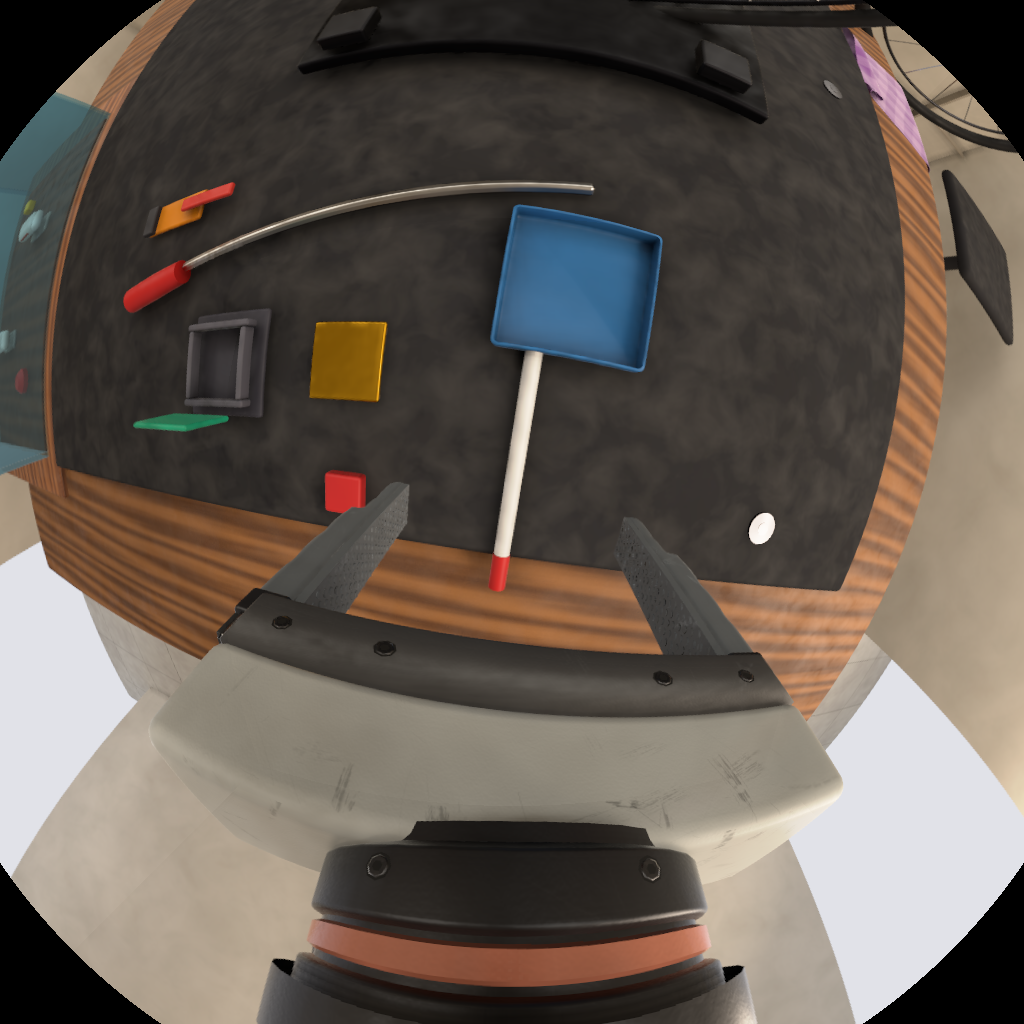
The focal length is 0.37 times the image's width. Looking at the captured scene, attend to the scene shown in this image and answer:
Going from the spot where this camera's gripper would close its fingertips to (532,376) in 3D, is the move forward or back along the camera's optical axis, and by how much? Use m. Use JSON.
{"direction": "forward", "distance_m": 0.108}

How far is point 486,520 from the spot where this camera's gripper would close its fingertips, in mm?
173

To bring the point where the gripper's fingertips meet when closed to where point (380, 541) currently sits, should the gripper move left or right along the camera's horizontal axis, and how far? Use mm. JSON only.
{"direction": "left", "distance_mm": 60}

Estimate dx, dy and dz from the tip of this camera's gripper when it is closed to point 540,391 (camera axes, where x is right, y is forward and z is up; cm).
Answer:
(2.5, 12.8, 11.7)

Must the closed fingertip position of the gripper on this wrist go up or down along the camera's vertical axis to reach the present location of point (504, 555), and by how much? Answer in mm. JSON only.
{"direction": "down", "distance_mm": 39}

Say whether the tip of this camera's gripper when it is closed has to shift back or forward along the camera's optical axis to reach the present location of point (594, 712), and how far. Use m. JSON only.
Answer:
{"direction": "back", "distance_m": 0.148}

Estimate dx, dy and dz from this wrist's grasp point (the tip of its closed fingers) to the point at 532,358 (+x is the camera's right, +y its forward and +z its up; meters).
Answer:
(0.016, 0.103, 0.140)

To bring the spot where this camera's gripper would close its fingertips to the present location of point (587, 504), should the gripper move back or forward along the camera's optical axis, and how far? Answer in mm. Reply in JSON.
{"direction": "forward", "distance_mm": 164}

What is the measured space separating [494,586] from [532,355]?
23.1cm

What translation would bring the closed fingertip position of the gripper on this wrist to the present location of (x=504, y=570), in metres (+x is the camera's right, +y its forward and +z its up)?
(-0.009, 0.171, -0.055)

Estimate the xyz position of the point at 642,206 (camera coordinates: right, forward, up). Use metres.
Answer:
(0.129, 0.268, 0.303)

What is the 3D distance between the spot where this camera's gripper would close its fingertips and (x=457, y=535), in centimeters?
18.7

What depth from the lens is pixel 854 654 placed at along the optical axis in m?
1.458

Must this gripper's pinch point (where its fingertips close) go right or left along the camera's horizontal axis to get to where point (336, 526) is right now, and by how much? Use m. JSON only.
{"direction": "left", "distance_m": 0.071}

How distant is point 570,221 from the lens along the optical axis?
0.272 m

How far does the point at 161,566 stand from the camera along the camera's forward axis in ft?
1.420

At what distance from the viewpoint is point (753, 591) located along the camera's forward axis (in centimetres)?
42.9

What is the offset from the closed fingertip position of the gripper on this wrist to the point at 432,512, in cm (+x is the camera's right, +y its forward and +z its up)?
(-8.3, 16.8, 0.4)
